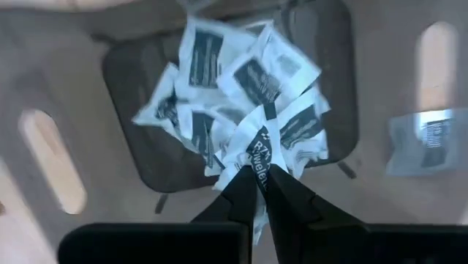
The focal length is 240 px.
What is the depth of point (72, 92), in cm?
16.8
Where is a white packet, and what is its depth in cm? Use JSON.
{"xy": [272, 72], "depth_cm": 14.8}
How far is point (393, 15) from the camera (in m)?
0.15
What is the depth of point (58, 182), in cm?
18.9
